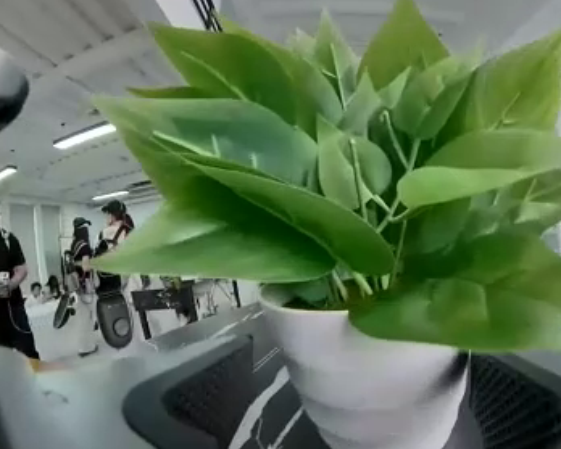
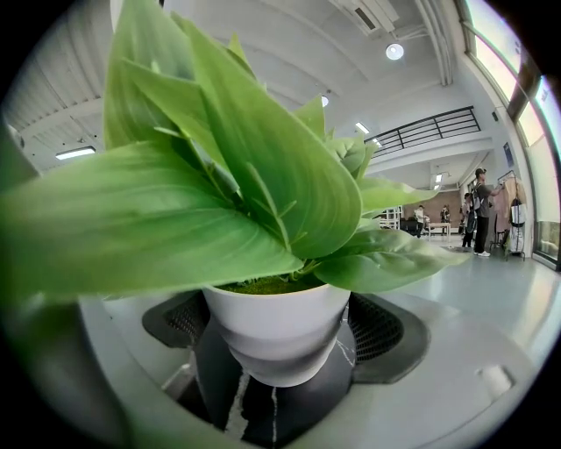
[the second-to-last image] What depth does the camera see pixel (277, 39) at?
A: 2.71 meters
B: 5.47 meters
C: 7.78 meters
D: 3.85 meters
B
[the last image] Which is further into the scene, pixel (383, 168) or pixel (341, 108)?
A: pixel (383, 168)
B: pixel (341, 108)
B
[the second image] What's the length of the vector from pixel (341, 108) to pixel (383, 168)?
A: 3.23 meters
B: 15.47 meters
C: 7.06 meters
A
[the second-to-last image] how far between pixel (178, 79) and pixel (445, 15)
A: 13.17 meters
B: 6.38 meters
B
